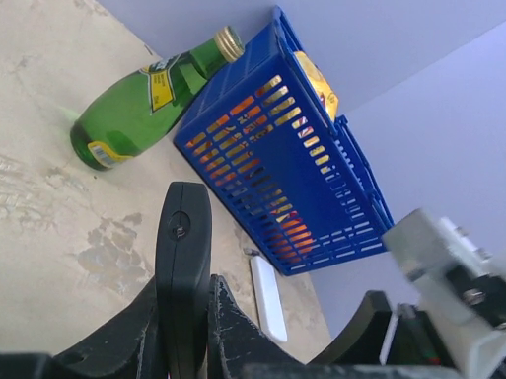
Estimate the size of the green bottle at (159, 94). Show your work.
Physical size ≈ 18.5 cm
Opposite edges: (79, 155), (237, 36)
Apparent size = √((237 − 79)² + (155 − 36)²) = 198 px
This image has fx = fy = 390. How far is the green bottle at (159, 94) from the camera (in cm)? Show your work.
Distance = focal length × physical size ÷ apparent size = 390 × 18.5 ÷ 198 = 36.4 cm
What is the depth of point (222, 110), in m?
0.521
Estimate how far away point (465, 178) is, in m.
0.754
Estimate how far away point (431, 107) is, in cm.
83.3
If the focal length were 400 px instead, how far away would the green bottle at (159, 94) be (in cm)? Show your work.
Distance = focal length × physical size ÷ apparent size = 400 × 18.5 ÷ 198 = 37.4 cm
